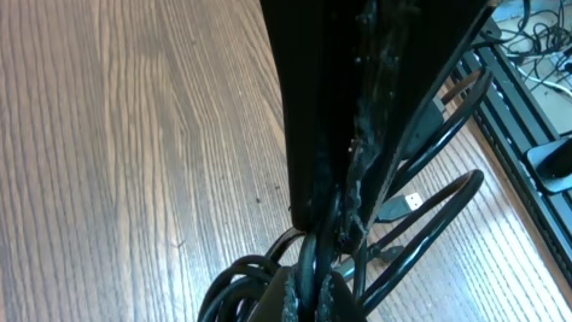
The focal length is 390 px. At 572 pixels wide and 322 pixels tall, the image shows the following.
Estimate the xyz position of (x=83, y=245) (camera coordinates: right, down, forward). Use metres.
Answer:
(-0.179, 0.075, 0.365)

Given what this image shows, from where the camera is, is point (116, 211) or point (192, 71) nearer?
point (116, 211)

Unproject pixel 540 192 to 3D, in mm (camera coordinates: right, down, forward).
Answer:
(234, 29, 343)

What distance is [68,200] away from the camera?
384mm

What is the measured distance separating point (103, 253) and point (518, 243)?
1.221 ft

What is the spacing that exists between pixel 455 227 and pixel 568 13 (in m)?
1.512

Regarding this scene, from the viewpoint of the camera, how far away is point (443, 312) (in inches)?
12.70

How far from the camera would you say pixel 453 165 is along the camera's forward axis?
1.230 feet

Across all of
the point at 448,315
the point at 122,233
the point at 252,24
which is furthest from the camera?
the point at 252,24

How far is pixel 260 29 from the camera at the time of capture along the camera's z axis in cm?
45.8

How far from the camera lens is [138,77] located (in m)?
0.439

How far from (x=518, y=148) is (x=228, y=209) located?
28.2cm

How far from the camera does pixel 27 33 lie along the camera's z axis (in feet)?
1.553

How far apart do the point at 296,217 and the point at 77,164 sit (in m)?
0.376

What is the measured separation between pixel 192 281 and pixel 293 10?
12.70 inches

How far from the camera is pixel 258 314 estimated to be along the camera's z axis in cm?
7.1

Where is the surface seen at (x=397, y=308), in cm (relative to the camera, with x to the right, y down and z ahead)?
(9.4, 12.4, 32.6)

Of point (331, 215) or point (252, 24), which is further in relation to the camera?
point (252, 24)

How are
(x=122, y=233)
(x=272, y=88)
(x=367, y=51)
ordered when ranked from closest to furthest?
(x=367, y=51) < (x=122, y=233) < (x=272, y=88)

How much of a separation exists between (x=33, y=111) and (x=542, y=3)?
1.659 m

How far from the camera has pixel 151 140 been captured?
0.406 metres

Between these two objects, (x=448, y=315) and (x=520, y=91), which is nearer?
(x=448, y=315)

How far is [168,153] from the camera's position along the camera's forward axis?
398 mm
